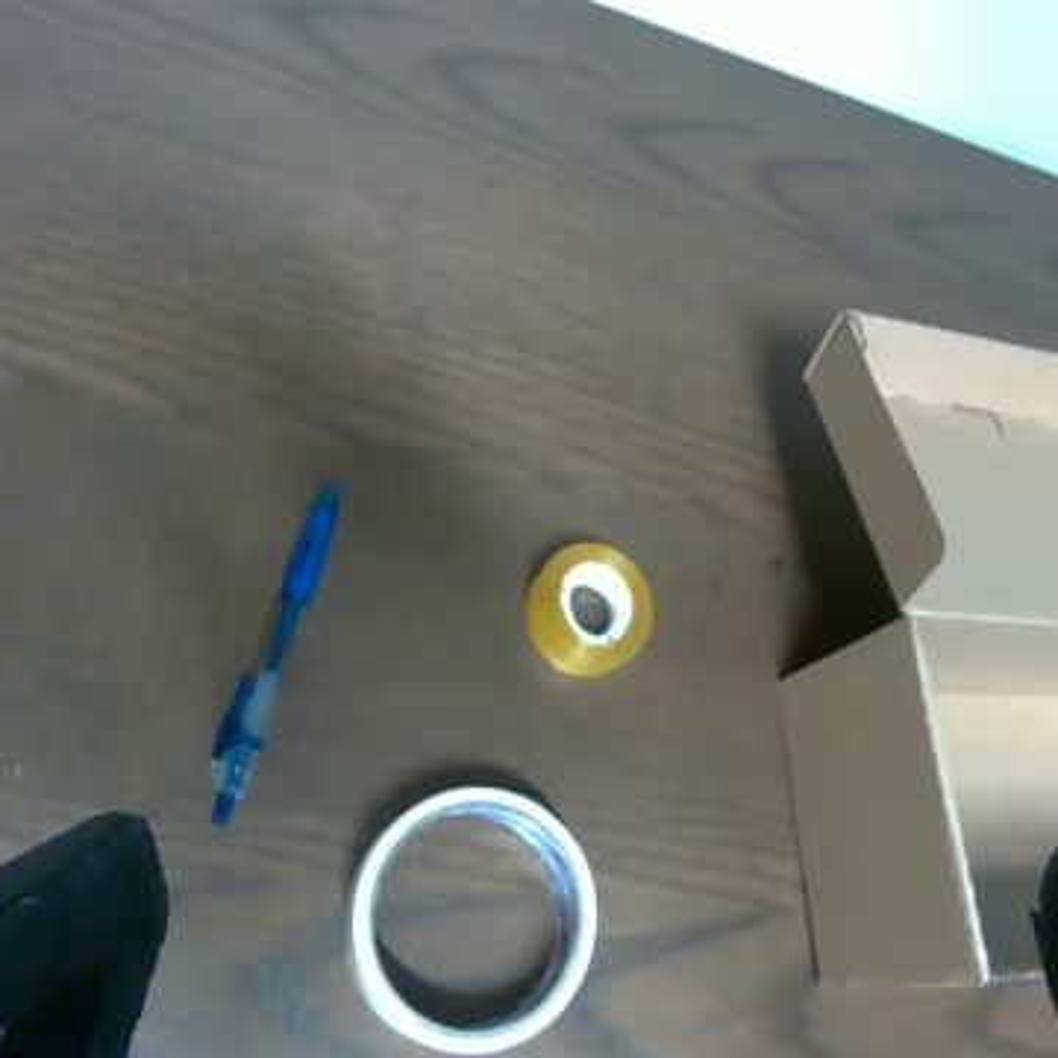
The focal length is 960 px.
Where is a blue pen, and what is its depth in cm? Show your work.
Position in the image: (239, 736)
Endpoints: (218, 793), (337, 496)
Size in the image = √((337 − 218)² + (793 − 496)²) = 320 px
Actual size ≈ 12.7 cm
Depth = focal length × actual size / size in the image = 960 × 12.7 / 320 = 38.1 cm
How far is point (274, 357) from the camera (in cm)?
42.8
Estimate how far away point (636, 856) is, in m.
0.399
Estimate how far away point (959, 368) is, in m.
0.464
